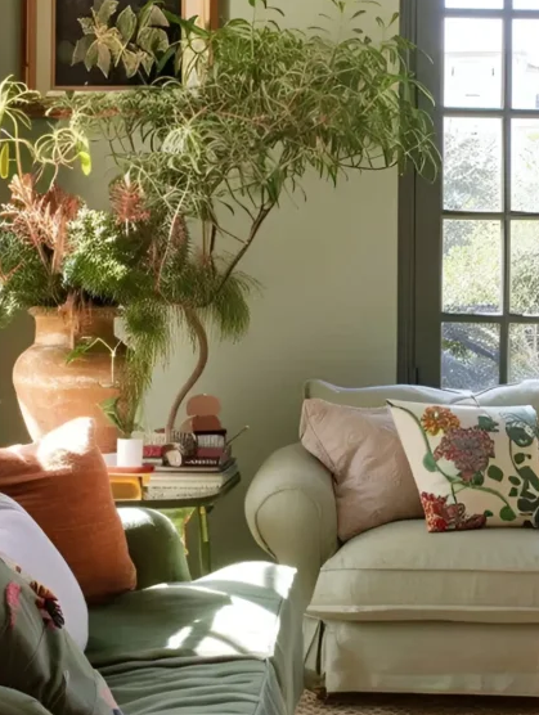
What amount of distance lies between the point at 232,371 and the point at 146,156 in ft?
2.74

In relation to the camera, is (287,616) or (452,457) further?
(452,457)

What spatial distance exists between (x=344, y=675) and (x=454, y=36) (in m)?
2.24

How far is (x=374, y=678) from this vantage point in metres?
3.38

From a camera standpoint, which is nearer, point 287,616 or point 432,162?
point 287,616

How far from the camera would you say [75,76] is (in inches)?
172

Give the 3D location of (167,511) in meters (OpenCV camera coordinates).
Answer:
(-0.28, 0.42, 3.49)

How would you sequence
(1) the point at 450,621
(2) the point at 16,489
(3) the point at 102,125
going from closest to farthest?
(2) the point at 16,489 → (1) the point at 450,621 → (3) the point at 102,125

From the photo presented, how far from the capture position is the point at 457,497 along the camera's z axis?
11.6 ft

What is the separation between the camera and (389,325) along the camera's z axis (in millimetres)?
4392

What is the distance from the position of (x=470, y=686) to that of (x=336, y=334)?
1433 millimetres

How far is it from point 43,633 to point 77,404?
191 cm

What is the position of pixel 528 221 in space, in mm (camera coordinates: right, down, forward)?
(897, -471, 4416)

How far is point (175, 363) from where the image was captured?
438 centimetres

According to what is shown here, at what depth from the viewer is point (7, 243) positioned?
361 cm

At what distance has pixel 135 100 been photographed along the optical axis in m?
3.95

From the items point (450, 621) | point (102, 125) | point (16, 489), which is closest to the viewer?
point (16, 489)

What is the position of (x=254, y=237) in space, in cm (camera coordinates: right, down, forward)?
(-5, -39, 417)

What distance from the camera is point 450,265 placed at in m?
4.42

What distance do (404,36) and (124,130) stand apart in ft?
3.32

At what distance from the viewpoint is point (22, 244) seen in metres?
3.60

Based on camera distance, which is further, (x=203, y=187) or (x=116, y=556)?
(x=203, y=187)

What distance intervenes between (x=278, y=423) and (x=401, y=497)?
840 millimetres
